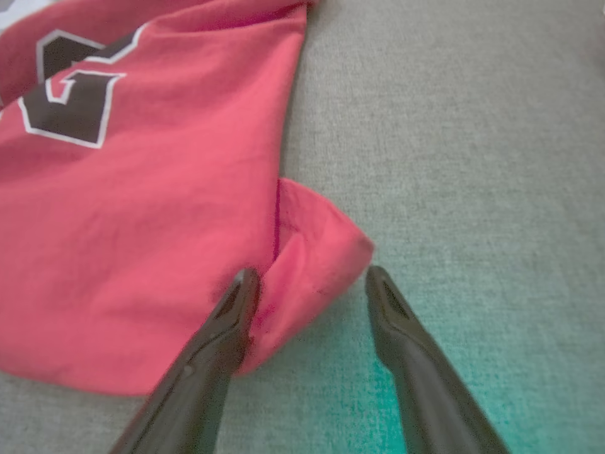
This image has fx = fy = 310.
[request] What depth does the camera see pixel (94,394) at, in centimeters? Reply in plain English.
[reply] Maybe 9.9 cm.
[request] distance from camera to pixel (191,53), in centimeters? Reply in plain English.
[reply] Close to 15.7 cm.
[request] please estimate depth for the red cloth located at (92,239)
Give it in centimeters. Reply in plain English.
[reply] Estimated at 11.2 cm.
[request] Could you check if pixel (529,106) is closer to the camera than 10 cm? (yes/no)
[reply] no
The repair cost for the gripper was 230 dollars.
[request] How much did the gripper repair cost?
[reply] The gripper repair cost 230 dollars.
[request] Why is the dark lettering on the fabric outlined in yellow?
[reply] The outline around the dark lettering is actually white, not yellow.
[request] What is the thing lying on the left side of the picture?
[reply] It is a piece of red fabric, probably a garment, with dark, white-edged markings.
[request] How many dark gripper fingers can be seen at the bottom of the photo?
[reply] Two gripper fingers.
